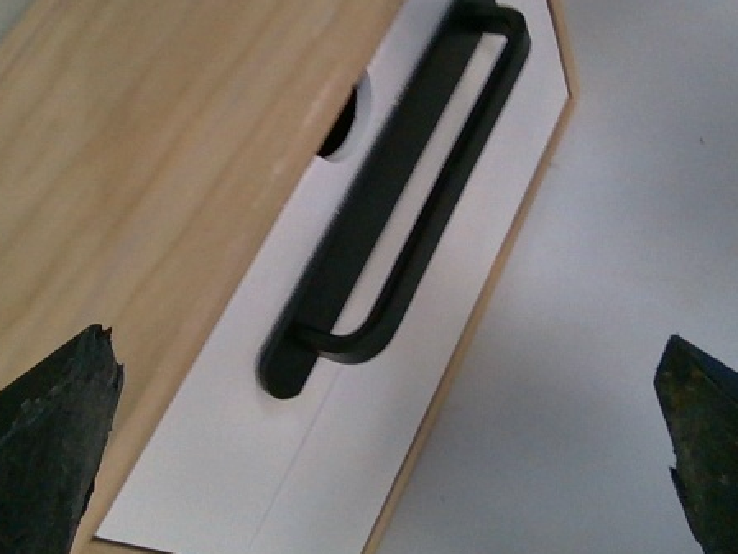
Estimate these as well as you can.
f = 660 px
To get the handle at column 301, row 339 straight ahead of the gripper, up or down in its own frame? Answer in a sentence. Shift down.
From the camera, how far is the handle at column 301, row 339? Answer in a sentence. Its depth is about 232mm.
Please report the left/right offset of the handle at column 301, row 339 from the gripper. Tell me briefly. Just about 14mm left.
